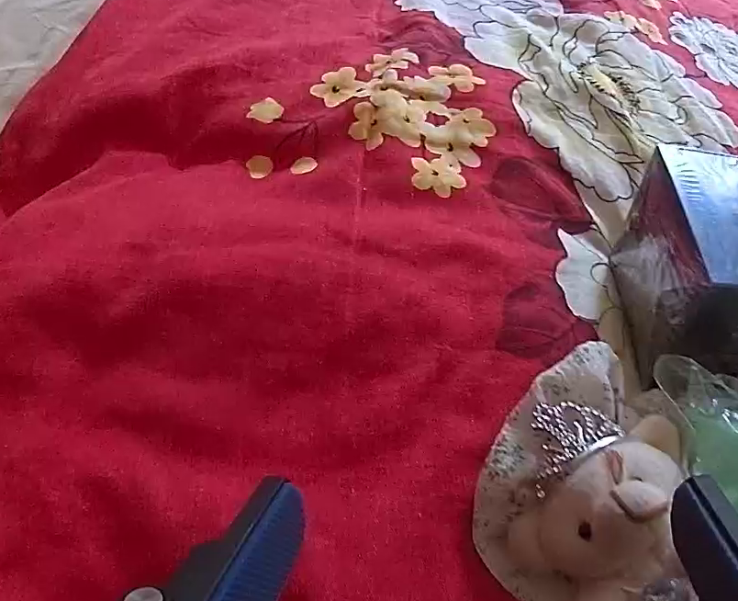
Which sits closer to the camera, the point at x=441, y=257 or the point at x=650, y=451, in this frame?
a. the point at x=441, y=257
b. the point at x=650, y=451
b.
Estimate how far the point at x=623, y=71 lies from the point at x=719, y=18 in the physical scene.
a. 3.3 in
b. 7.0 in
b.
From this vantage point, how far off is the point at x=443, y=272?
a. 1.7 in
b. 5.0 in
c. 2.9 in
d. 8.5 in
d.
